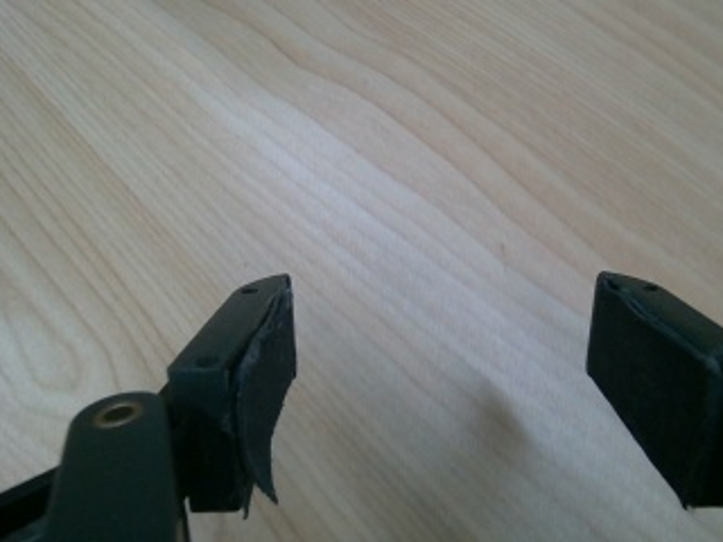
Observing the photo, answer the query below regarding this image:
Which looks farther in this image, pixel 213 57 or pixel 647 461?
pixel 213 57

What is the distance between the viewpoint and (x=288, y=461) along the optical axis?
11.9 cm

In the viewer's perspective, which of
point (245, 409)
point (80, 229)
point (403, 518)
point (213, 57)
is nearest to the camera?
point (245, 409)

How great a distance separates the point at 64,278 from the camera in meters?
0.14

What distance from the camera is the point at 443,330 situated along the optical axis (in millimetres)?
134

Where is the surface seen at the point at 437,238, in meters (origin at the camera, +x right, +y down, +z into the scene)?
(0.023, -0.010, 0.146)

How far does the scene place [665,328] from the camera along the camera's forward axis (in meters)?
0.07

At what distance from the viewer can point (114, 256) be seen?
13.9 cm

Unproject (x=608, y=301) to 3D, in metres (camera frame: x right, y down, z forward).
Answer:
(0.045, 0.006, 0.087)

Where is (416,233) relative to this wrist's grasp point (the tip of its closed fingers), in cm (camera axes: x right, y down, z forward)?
(-0.1, -1.8, 3.5)

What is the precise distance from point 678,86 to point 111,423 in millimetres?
212

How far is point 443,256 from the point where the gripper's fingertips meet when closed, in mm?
35

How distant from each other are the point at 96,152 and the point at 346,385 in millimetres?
103

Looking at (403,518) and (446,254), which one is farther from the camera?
(446,254)

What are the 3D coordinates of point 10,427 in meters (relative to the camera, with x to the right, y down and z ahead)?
(-0.081, 0.036, 0.119)

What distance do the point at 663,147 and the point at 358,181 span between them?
0.11 m

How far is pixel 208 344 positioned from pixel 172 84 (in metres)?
0.12

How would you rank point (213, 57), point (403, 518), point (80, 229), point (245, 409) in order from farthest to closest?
point (213, 57) → point (80, 229) → point (403, 518) → point (245, 409)

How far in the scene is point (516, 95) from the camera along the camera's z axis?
17.2 cm

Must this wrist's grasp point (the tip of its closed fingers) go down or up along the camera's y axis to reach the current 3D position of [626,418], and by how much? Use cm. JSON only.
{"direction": "down", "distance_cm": 2.0}

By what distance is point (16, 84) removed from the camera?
0.16 meters

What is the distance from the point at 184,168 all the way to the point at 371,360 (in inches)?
3.19

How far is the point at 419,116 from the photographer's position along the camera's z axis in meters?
0.17

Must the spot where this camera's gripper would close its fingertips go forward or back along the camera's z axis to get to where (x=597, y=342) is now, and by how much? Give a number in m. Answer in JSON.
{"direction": "back", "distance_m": 0.020}

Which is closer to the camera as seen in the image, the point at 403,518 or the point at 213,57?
the point at 403,518

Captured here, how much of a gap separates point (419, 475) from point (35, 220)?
0.407ft

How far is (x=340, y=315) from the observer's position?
135 millimetres
